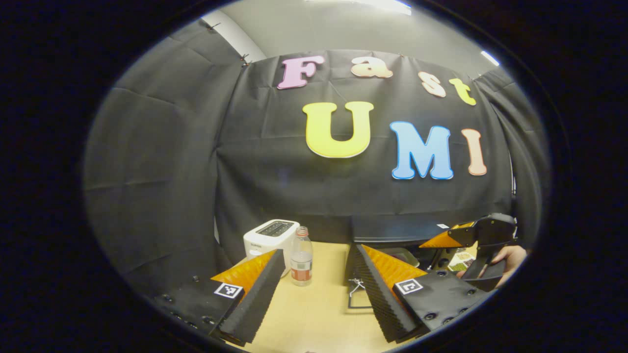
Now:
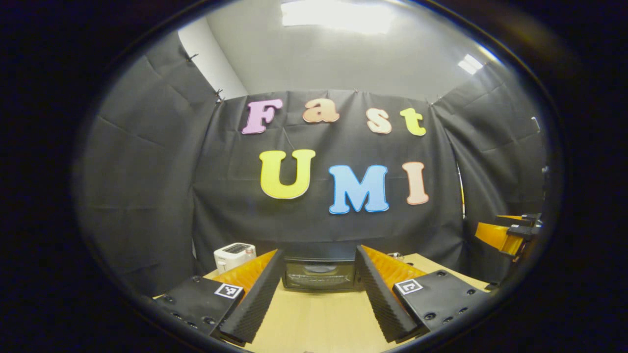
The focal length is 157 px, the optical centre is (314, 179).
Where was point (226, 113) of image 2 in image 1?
[256, 72]
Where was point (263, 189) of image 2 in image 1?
[309, 146]
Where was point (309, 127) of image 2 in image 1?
[360, 81]
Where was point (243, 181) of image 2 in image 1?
[282, 139]
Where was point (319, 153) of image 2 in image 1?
[376, 107]
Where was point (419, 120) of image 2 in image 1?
[467, 91]
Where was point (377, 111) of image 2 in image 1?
[428, 75]
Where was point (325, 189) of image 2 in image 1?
[386, 149]
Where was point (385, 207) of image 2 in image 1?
[450, 174]
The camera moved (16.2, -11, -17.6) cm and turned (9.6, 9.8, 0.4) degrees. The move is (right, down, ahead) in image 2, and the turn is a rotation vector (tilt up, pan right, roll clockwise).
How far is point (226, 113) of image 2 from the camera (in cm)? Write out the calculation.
Match in image 1: (256, 72)
Lens distortion: too large to triangulate
Depth ≈ 106.3 cm
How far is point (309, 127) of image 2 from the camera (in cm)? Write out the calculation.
Match in image 1: (360, 81)
Lens distortion: too large to triangulate
Depth ≈ 100.7 cm
